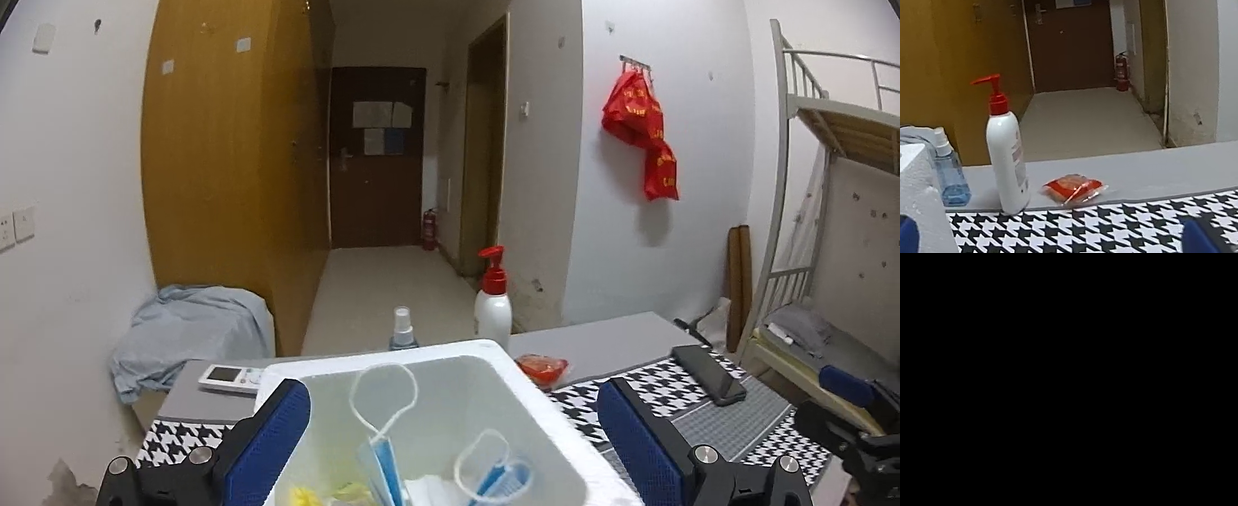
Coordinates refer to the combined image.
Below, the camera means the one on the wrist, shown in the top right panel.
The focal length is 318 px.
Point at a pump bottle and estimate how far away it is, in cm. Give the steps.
Pixel: (1005, 157)
Opposite edges: (988, 148), (1022, 140)
Apparent size = √((1022 - 988)² + (148 - 140)²) = 35 px
Physical size ≈ 4.9 cm
Distance = focal length · physical size / apparent size = 318 · 4.9 / 35 = 44.5 cm
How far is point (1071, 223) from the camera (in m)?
0.416
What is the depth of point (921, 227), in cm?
27.3
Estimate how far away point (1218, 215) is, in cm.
37.7
